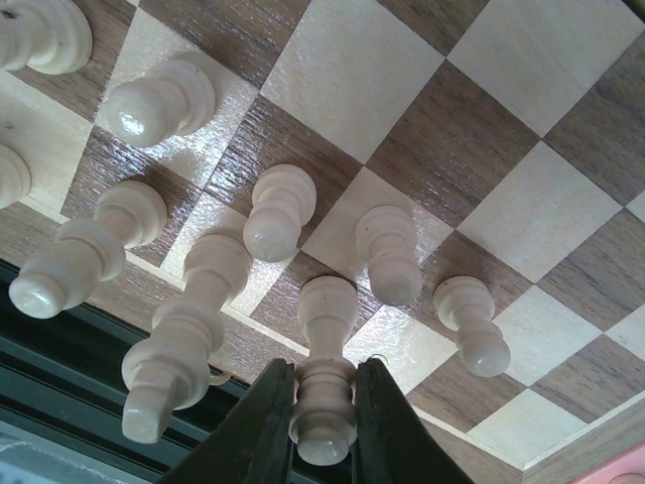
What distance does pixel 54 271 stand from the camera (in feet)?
0.239

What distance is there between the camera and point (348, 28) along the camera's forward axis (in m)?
0.085

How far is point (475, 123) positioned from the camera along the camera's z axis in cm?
9.3

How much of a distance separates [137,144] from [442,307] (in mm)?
86

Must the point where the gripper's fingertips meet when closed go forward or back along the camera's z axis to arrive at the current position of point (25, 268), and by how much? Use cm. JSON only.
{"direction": "back", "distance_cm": 2.3}

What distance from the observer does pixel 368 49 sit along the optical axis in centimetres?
8.6

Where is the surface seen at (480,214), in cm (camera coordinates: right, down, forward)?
(4.1, -0.7, 10.3)

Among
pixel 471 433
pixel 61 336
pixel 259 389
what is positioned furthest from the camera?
pixel 61 336

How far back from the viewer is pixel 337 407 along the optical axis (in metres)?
0.082

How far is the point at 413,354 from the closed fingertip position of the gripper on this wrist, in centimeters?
4.3

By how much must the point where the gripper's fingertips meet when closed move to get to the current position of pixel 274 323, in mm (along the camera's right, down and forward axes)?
(-16, -8, 29)

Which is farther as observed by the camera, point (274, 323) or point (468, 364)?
point (274, 323)

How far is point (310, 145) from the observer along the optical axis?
0.319 feet

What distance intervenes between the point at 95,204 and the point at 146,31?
4.8 centimetres

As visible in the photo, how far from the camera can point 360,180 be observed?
3.97 inches

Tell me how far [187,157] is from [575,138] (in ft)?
0.311

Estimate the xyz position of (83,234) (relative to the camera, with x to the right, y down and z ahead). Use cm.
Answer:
(-5.0, -0.1, 8.2)

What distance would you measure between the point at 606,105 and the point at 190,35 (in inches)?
3.75

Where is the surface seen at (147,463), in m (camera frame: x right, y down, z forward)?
(-0.092, 0.117, 0.206)

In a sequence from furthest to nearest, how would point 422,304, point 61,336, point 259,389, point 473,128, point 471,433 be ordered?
point 61,336 > point 471,433 > point 422,304 > point 473,128 > point 259,389

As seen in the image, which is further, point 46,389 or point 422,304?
point 46,389

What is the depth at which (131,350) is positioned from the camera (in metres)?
0.074

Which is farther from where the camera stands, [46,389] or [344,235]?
[46,389]

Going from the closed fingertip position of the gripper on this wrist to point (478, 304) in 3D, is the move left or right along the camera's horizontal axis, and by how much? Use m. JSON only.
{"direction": "right", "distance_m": 0.041}

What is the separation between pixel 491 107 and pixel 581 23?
0.90 inches

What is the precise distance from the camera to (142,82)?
71 millimetres

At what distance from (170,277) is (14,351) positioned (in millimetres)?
113
